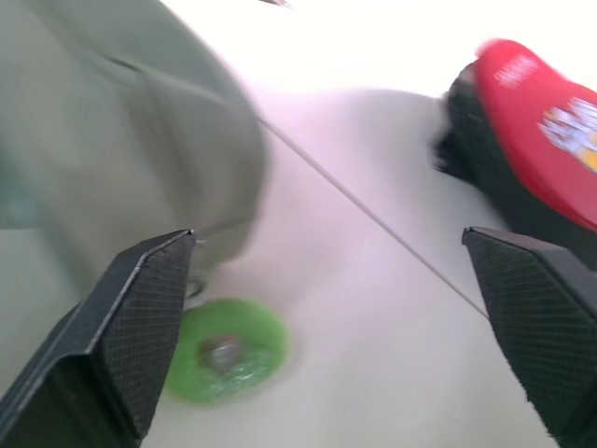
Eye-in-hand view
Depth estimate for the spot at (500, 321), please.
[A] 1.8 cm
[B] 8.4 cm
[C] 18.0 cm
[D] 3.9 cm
B
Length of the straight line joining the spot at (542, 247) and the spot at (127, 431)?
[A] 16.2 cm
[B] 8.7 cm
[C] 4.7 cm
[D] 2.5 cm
B
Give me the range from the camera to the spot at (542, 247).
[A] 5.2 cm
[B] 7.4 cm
B
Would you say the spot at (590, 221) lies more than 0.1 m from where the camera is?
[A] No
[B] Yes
B
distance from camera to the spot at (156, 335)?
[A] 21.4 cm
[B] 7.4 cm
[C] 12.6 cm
B
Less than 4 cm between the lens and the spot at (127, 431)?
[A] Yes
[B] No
B
